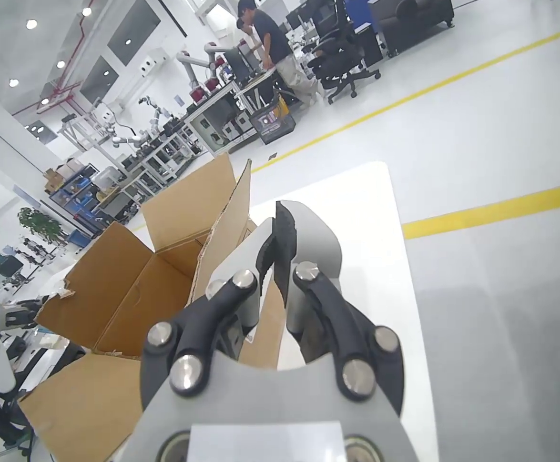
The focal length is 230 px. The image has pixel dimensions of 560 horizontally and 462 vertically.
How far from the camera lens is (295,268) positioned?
0.089 meters

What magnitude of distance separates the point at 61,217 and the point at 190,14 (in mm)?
4566

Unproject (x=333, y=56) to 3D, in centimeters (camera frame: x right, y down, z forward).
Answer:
(61.1, -202.9, 249.4)

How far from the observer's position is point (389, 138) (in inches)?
67.28

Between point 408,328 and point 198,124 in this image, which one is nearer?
point 408,328

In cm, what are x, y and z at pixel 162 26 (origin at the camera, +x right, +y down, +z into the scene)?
(-246.6, -424.7, 428.0)

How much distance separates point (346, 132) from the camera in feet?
7.011

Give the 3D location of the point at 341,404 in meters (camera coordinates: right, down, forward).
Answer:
(0.014, 0.041, 0.054)

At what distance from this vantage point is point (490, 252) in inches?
33.75

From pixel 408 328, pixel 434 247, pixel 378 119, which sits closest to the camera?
pixel 408 328

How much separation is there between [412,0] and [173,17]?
4.409 meters

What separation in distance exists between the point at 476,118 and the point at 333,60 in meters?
1.848

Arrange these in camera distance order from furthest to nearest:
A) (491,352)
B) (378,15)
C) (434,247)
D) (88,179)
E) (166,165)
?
(166,165), (88,179), (378,15), (434,247), (491,352)

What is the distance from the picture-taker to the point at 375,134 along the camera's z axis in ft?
6.067

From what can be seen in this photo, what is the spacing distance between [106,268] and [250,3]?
3073mm

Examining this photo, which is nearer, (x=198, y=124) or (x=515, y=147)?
(x=515, y=147)

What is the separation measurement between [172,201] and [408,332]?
1.616 feet

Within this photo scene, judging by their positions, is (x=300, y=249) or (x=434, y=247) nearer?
(x=300, y=249)

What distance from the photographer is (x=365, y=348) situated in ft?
0.212

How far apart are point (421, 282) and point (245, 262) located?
1.045 metres

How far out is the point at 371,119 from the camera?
6.684 feet

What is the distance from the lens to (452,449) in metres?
0.590

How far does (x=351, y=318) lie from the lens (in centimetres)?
7.3
